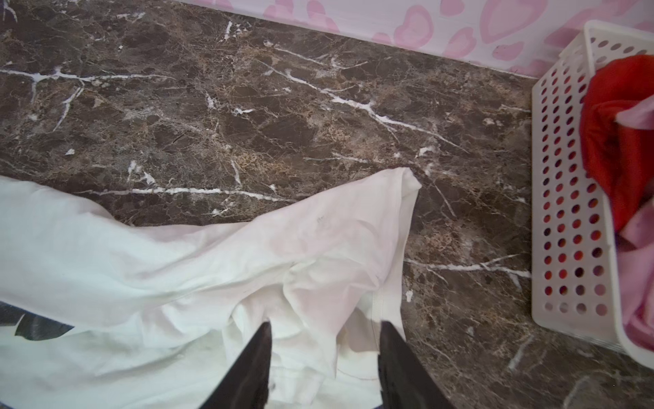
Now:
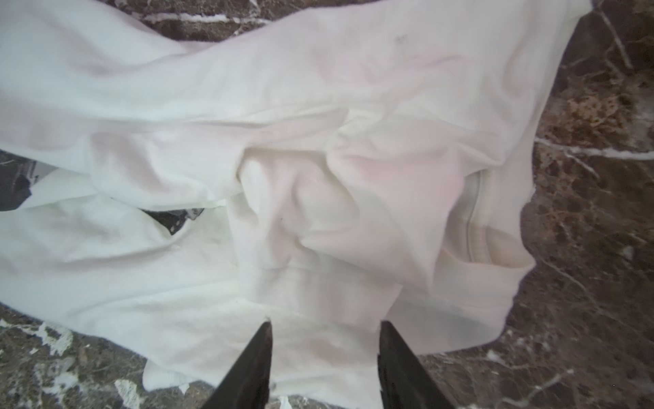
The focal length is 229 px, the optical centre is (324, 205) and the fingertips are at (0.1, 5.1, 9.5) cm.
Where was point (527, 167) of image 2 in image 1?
[399, 282]
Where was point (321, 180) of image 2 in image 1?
[279, 306]
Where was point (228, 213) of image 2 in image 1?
[223, 336]
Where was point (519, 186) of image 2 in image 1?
[395, 294]
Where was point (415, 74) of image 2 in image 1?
[329, 238]
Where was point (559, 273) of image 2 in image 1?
[433, 349]
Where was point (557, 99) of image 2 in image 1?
[418, 235]
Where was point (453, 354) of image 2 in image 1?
out of view
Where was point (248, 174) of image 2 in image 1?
[236, 313]
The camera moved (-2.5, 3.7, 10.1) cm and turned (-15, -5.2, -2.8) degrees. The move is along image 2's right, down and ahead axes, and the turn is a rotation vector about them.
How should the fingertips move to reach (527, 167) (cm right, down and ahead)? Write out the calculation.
In image 1: (399, 282)
Lens distortion: small
Corrected for the turn = (399, 282) rotated by (15, 5.2, 2.8) degrees = (416, 225)
Disparity in x = 416 - 527 = -111 px
Pixels from centre = 416 - 324 = 92 px
Depth = (focal length * move right - pixels from centre * move ahead) / disparity = (229 * (-2.5) - 92 * 10.1) / (-111) = (-572.5 - 929.2) / (-111) = -1501.7 / (-111) = 13.5 cm
Right of the camera = (x - centre x) * depth / focal length = (527 - 324) * 13.5 / 229 = 12.0 cm
Down from the camera = (y - centre y) * depth / focal length = (167 - 205) * 13.5 / 229 = -2.2 cm
From the fingertips = (right, down, depth) - fingertips = (12.0, -2.2, 13.5) - (0.1, 5.1, 9.5) = (11.9, -7.3, 4.0) cm
Would the fingertips close on that exact spot? no
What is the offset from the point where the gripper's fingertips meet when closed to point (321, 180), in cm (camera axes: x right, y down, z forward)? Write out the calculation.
In image 1: (279, 306)
Lens distortion: small, but non-square pixels can throw off triangulation
Depth by eye ~ 12.0 cm
Right of the camera = (x - centre x) * depth / focal length = (321 - 324) * 12.0 / 229 = -0.2 cm
Down from the camera = (y - centre y) * depth / focal length = (180 - 205) * 12.0 / 229 = -1.3 cm
From the fingertips = (right, down, depth) - fingertips = (-0.2, -1.3, 12.0) - (0.1, 5.1, 9.5) = (-0.3, -6.4, 2.5) cm
Would the fingertips close on that exact spot? no
